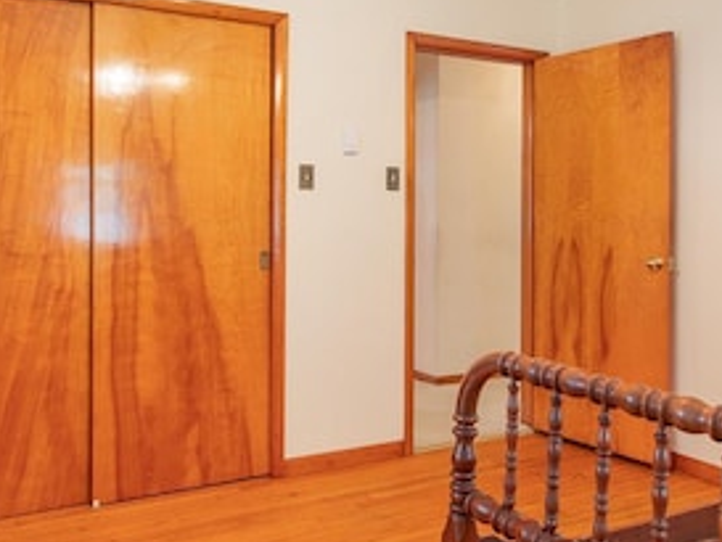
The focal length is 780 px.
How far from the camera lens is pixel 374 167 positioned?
355cm

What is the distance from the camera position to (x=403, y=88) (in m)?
3.60

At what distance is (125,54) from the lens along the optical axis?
3012mm

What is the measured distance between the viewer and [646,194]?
11.4 feet

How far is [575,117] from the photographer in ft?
12.4

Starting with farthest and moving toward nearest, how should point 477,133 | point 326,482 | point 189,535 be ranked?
point 477,133, point 326,482, point 189,535

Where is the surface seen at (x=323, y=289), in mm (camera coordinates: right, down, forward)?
(-162, 75, 3481)

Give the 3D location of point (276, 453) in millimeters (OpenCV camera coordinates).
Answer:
(-359, 770, 3405)

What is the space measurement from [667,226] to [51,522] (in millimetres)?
2753

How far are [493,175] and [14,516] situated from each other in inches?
139

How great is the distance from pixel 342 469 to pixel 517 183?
100 inches

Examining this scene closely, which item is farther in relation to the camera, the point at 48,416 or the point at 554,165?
the point at 554,165

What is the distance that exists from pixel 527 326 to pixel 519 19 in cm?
159

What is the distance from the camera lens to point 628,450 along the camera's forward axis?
11.9 ft

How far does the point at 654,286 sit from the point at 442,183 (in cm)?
198

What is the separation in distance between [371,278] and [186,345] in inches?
34.9

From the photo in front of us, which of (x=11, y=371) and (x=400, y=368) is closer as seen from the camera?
(x=11, y=371)

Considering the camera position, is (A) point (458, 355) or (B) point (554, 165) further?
(A) point (458, 355)

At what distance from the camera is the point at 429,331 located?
210 inches

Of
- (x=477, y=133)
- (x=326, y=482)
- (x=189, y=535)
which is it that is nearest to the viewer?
(x=189, y=535)

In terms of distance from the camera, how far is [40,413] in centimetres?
298

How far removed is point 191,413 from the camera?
3.25 m

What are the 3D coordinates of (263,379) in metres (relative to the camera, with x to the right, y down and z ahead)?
(-0.42, 0.46, 3.38)
